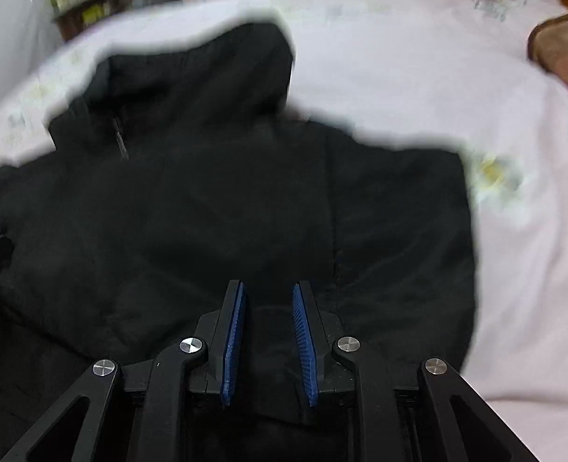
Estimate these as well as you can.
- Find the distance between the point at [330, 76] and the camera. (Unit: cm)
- 31.0 centimetres
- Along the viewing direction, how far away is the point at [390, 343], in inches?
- 4.5 inches
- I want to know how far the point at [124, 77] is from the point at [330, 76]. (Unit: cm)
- 23.3 centimetres
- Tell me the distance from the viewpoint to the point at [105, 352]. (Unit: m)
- 0.105 metres
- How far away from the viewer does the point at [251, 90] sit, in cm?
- 20.7 centimetres
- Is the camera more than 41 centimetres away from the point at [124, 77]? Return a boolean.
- false
